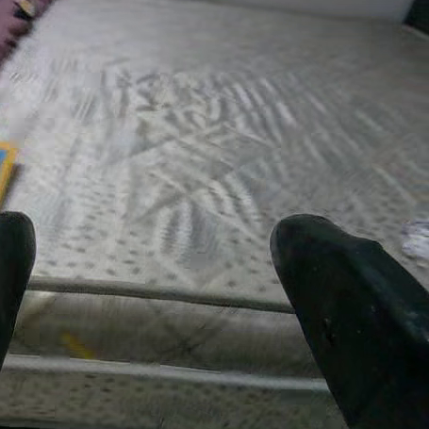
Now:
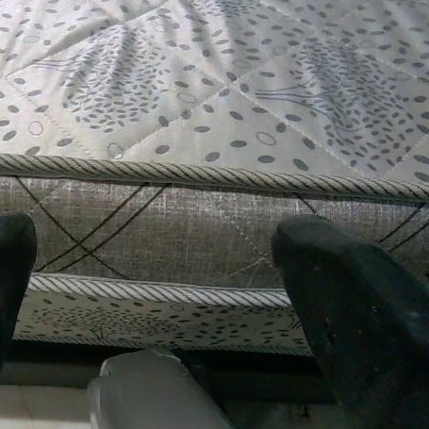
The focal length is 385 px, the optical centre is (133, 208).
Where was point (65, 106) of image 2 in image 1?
[166, 252]
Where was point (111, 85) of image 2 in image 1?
[191, 239]
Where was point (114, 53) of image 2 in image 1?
[187, 217]
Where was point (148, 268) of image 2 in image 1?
[225, 361]
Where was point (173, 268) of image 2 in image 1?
[241, 361]
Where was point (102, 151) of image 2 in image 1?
[196, 283]
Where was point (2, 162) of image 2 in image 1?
[136, 288]
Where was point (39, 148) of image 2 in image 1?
[156, 280]
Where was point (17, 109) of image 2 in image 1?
[136, 253]
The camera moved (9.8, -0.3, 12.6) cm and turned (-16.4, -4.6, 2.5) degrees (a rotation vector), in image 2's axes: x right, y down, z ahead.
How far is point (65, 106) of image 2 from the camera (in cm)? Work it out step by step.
Same point in image 1: (166, 252)
Lens distortion: small
With the camera's turn undone = (166, 252) rotated by (16.4, 4.6, -2.5) degrees = (198, 139)
Parallax in x = 198 - 65 = 133 px
Pixels from centre = 198 - 133 = 65 px
Depth = (focal length * move right - pixels from centre * move ahead) / parallax = (385 * 9.8 - 65 * 12.6) / 133 = (3773 - 819) / 133 = 2954 / 133 = 22.2 cm
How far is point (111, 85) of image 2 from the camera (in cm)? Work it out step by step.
Same point in image 1: (191, 239)
Lens distortion: small
With the camera's turn undone = (191, 239) rotated by (16.4, 4.6, -2.5) degrees = (224, 124)
Parallax in x = 224 - 111 = 113 px
Pixels from centre = 224 - 133 = 91 px
Depth = (focal length * move right - pixels from centre * move ahead) / parallax = (385 * 9.8 - 91 * 12.6) / 113 = (3773 - 1146.6) / 113 = 2626.4 / 113 = 23.2 cm
